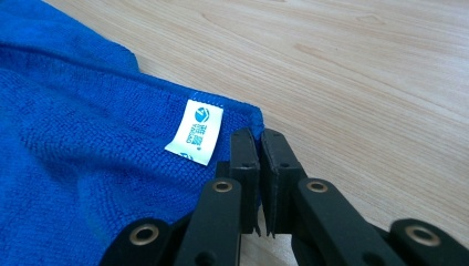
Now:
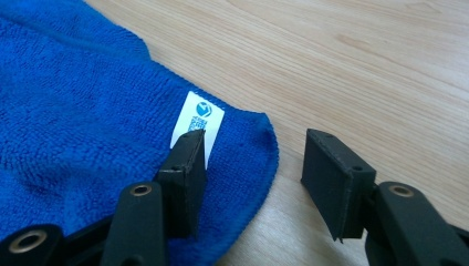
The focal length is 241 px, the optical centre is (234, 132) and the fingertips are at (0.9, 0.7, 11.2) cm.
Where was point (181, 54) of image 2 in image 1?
[161, 63]
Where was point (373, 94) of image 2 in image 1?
[320, 93]
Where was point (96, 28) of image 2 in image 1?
[95, 44]
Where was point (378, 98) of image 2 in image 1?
[325, 96]
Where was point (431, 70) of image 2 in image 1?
[372, 72]
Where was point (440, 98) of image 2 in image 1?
[376, 95]
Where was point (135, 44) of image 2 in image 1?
[128, 57]
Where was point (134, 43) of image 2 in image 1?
[127, 56]
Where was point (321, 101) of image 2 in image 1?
[276, 100]
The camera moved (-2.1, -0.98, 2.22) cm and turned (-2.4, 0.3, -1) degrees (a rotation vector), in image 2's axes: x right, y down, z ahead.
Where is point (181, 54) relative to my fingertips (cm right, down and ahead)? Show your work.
In image 1: (161, 63)
Lens distortion: small
Corrected for the turn = (161, 63) rotated by (2.4, -0.3, 1) degrees = (160, 51)
Disparity in x = 160 - 181 = -21 px
Pixels from centre = 160 - 234 = -74 px
Depth = (focal length × move right - pixels from centre × move ahead) / disparity = (241 × (-2.1) - (-74) × 2.22) / (-21) = (-506.1 - (-164.28)) / (-21) = -341.82 / (-21) = 16.3 cm
Right of the camera = (x - centre x) × depth / focal length = (181 - 234) × 16.3 / 241 = -3.6 cm
Down from the camera = (y - centre y) × depth / focal length = (54 - 132) × 16.3 / 241 = -5.3 cm
Offset = (right, down, depth) - fingertips = (-3.6, -5.3, 16.3) - (0.9, 0.7, 11.2) = (-4.5, -6.0, 5.1) cm
Would the fingertips close on that exact spot? no
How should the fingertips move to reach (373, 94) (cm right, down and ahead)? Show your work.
In image 1: (320, 93)
Lens distortion: small
Corrected for the turn = (320, 93) rotated by (2.4, -0.3, 1) degrees = (320, 84)
Disparity in x = 320 - 373 = -53 px
Pixels from centre = 320 - 234 = 86 px
Depth = (focal length × move right - pixels from centre × move ahead) / disparity = (241 × (-2.1) - 86 × 2.22) / (-53) = (-506.1 - 190.92) / (-53) = -697.02 / (-53) = 13.2 cm
Right of the camera = (x - centre x) × depth / focal length = (373 - 234) × 13.2 / 241 = 7.6 cm
Down from the camera = (y - centre y) × depth / focal length = (94 - 132) × 13.2 / 241 = -2.1 cm
Offset = (right, down, depth) - fingertips = (7.6, -2.1, 13.2) - (0.9, 0.7, 11.2) = (6.7, -2.8, 2.0) cm
Would the fingertips close on that exact spot? no
